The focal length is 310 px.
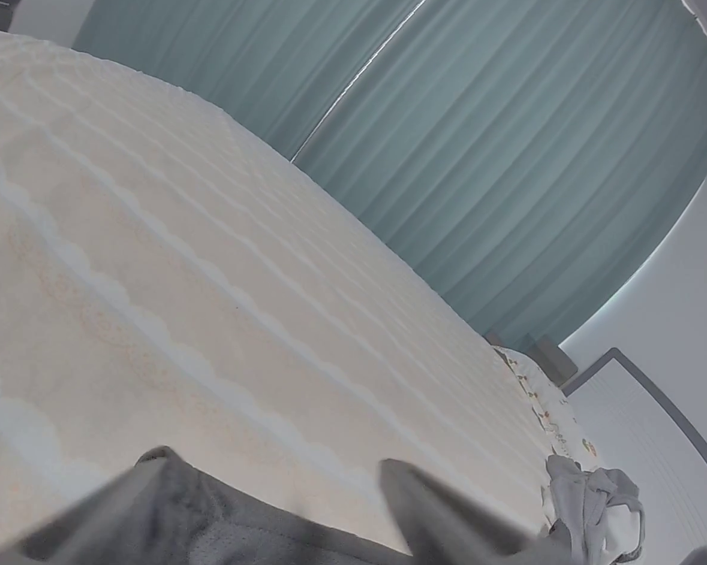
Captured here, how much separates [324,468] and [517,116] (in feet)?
5.449

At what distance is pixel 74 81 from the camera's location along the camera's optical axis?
283 mm

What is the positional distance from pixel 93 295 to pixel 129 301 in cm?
1.9

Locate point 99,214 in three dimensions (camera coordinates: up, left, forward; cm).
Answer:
(4.8, 15.6, 15.3)

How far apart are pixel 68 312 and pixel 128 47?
6.569ft

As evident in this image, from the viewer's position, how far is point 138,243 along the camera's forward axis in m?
0.164

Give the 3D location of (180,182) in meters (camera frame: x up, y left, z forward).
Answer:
(0.106, 0.169, 0.277)

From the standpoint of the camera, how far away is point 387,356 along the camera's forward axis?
335 millimetres

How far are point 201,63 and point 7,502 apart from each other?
178.0 cm

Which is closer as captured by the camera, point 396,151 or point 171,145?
point 171,145

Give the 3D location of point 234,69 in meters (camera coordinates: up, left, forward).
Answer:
(1.038, 0.505, 1.264)

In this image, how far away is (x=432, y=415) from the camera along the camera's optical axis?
31.4 cm

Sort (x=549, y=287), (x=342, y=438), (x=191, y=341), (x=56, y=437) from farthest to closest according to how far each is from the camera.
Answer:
(x=549, y=287)
(x=342, y=438)
(x=191, y=341)
(x=56, y=437)

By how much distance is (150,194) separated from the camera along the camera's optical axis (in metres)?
0.217

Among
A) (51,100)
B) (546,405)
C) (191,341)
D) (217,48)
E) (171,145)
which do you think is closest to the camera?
(191,341)

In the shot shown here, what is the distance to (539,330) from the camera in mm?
1694

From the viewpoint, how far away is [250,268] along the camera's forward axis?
9.90 inches

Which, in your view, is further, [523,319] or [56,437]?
[523,319]

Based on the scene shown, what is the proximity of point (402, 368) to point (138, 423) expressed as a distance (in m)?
0.290

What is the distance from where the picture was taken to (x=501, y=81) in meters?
1.285

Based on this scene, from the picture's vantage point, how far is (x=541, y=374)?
3.727 ft

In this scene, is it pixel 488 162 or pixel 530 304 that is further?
pixel 530 304

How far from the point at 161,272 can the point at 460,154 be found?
1.495m
